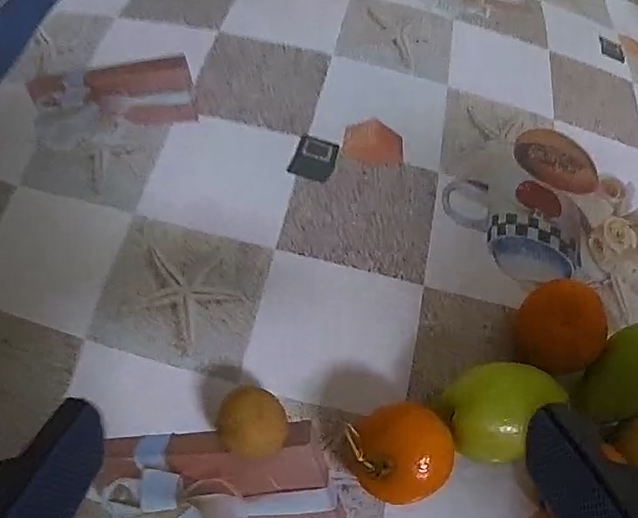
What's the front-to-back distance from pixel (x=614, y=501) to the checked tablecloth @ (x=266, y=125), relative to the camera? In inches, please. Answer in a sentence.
In this image, the checked tablecloth @ (x=266, y=125) is behind pixel (x=614, y=501) by roughly 7.3 in.
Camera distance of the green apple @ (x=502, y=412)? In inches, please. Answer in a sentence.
Measured from the camera, the green apple @ (x=502, y=412) is 6.9 in away.
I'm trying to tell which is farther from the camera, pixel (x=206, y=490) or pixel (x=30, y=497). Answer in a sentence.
Between pixel (x=206, y=490) and pixel (x=30, y=497), the more distant from the lens is pixel (x=206, y=490).
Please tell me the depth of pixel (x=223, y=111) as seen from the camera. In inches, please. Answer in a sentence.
From where the picture was taken, pixel (x=223, y=111) is about 10.2 in away.
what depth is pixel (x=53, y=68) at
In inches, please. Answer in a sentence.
Pixel (x=53, y=68) is at a depth of 10.4 in.
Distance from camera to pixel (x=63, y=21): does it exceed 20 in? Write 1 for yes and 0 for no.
0
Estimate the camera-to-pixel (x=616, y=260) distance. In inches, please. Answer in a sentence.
Pixel (x=616, y=260) lies at roughly 9.8 in from the camera.
